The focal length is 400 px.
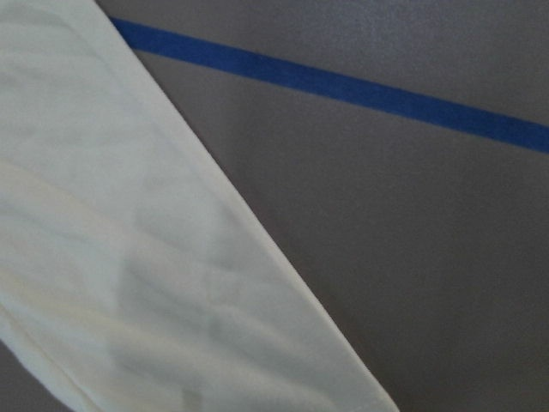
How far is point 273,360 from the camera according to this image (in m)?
0.157

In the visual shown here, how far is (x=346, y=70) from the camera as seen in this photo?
155 millimetres

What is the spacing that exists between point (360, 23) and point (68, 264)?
0.151 meters

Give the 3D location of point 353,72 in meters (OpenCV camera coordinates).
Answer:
(0.031, -0.052, 0.155)

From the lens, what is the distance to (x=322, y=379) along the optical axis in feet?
0.514

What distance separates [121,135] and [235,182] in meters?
0.050

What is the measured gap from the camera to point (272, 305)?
0.515 feet

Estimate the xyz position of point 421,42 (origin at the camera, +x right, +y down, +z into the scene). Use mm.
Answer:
(57, -63, 153)

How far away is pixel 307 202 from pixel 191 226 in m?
0.047

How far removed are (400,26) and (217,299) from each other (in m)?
0.129

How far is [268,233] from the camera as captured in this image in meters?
0.157

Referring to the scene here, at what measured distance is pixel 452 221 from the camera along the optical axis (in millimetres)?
154

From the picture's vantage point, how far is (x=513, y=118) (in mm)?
152

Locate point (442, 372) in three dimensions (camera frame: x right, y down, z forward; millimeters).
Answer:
(65, 65, 155)

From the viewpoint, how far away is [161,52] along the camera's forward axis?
0.158 m

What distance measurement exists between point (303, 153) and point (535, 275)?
101 millimetres

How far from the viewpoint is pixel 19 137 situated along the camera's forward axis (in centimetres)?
16.1

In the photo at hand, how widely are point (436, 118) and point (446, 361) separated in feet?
0.310
